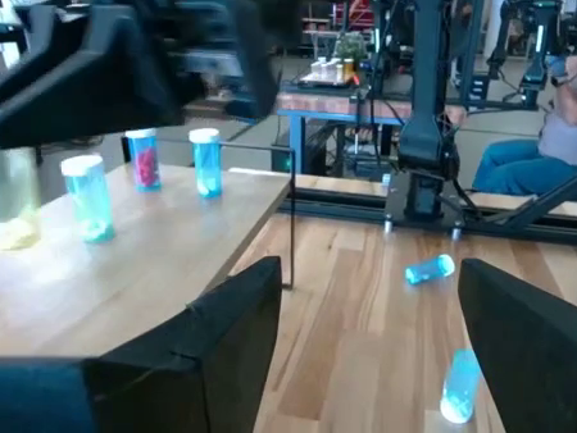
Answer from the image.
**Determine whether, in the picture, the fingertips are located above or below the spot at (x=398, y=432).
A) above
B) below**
A

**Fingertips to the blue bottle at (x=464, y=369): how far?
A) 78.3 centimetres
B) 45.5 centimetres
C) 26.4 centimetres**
C

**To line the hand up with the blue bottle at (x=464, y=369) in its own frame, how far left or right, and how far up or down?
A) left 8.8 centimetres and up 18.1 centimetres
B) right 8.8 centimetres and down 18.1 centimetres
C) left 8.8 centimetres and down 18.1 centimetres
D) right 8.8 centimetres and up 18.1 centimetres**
B

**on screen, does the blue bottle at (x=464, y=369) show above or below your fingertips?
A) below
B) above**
A

